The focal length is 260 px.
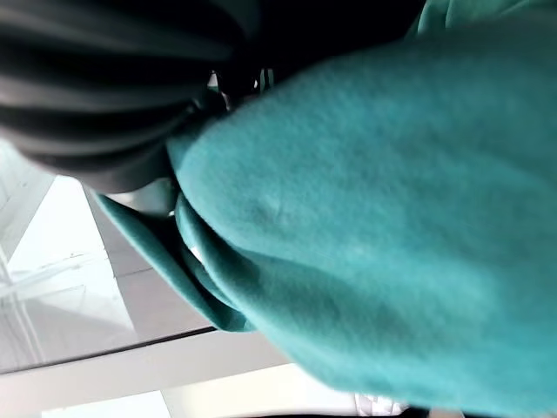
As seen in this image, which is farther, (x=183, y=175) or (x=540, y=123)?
(x=183, y=175)

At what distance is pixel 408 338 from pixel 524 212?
3.2 centimetres

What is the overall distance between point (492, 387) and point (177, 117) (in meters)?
0.09

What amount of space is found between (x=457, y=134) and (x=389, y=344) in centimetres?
4.4

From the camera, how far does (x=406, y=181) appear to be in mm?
49

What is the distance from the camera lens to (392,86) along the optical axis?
4.6cm

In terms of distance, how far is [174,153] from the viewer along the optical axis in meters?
0.07

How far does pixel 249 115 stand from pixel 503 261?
0.06 m

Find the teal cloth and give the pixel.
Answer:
[374, 218]

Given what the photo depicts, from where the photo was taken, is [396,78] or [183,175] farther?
[183,175]

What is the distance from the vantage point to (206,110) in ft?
0.21

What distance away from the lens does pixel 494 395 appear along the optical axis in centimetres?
5.3

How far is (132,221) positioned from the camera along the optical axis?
0.265ft

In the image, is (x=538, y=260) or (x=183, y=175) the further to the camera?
(x=183, y=175)

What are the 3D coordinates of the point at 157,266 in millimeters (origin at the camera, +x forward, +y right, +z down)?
(85, -37, 15)

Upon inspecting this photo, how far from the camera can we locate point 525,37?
1.60 inches

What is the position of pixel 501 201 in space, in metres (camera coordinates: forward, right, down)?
(0.046, 0.040, -0.003)

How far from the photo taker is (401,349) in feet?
0.18
